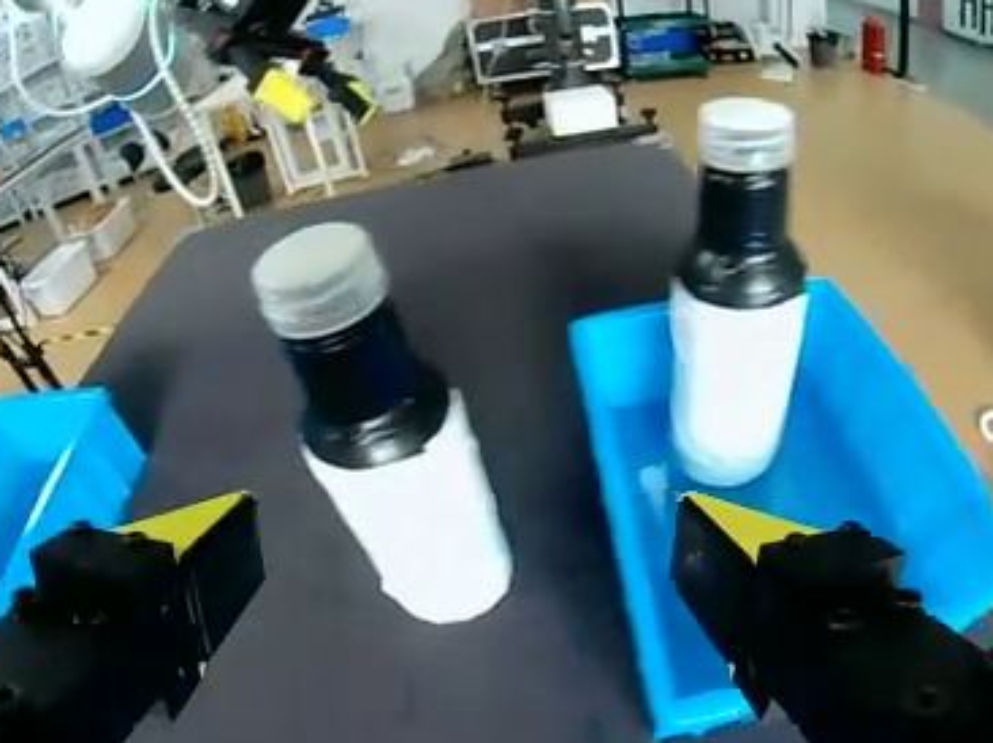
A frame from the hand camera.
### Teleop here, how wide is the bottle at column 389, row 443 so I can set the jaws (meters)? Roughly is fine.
The bottle at column 389, row 443 is roughly 0.06 meters across.

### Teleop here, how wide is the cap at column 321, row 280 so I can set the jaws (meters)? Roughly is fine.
The cap at column 321, row 280 is roughly 0.04 meters across.

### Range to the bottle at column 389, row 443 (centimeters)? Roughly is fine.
In camera coordinates, the bottle at column 389, row 443 has a depth of 19 centimeters.

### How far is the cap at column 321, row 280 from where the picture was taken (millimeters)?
The distance from the camera to the cap at column 321, row 280 is 161 millimeters.

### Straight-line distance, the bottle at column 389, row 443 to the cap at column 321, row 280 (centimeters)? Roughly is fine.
Measured point to point, the bottle at column 389, row 443 and the cap at column 321, row 280 are 6 centimeters apart.

